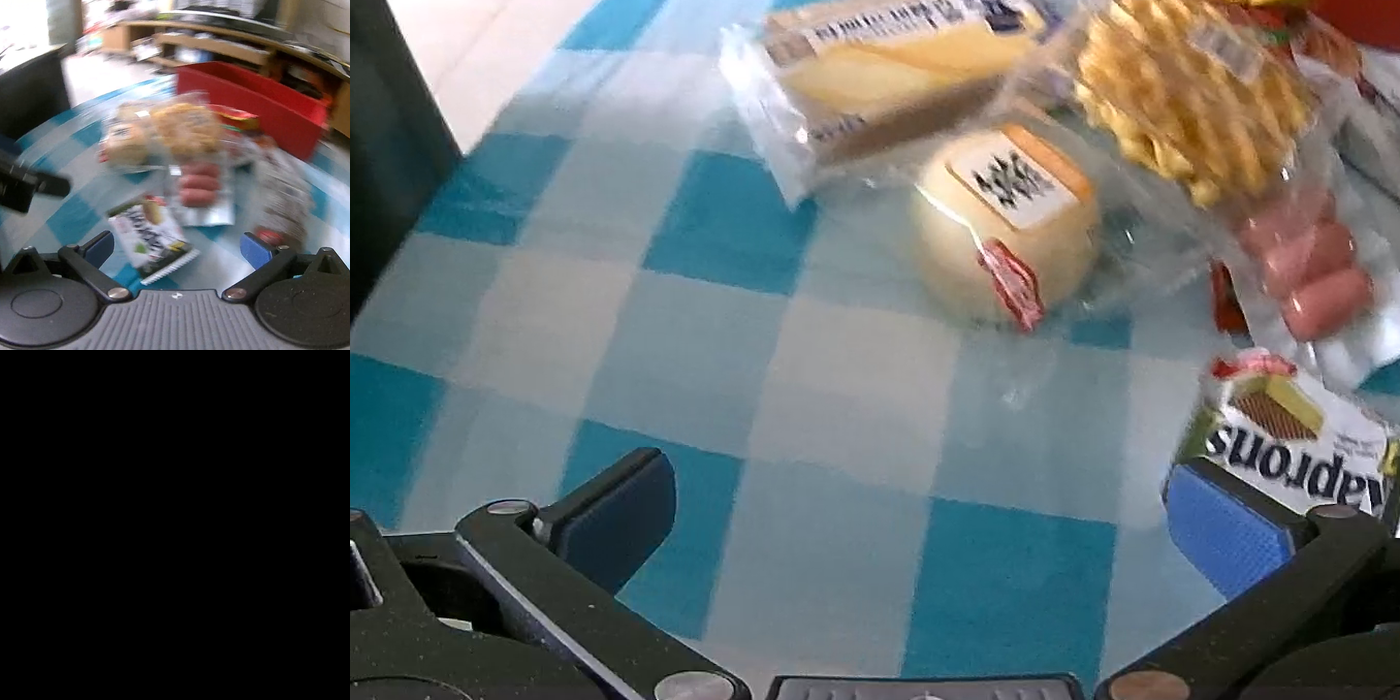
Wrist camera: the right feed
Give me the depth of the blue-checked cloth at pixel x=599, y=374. It's roughly 21.9cm from the lens.
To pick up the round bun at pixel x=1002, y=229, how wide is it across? About 5.9cm.
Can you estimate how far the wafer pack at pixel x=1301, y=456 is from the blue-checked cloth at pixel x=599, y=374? ~21.0cm
